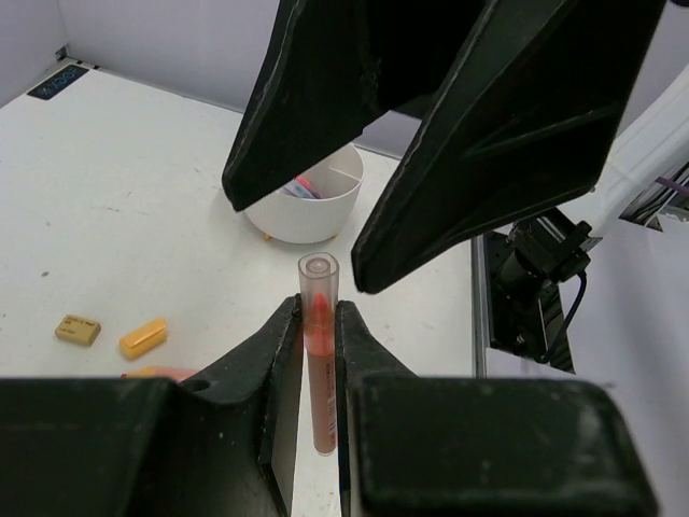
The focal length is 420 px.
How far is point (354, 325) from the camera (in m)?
0.116
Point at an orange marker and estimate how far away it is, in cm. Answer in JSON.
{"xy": [320, 355], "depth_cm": 14.9}
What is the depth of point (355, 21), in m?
0.131
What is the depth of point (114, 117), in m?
0.627
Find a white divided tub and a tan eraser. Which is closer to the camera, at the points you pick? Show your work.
White divided tub: at (307, 210), depth ~ 47.5 cm
Tan eraser: at (76, 330), depth ~ 40.3 cm
Comparison: 40.3 < 47.5
Answer: tan eraser
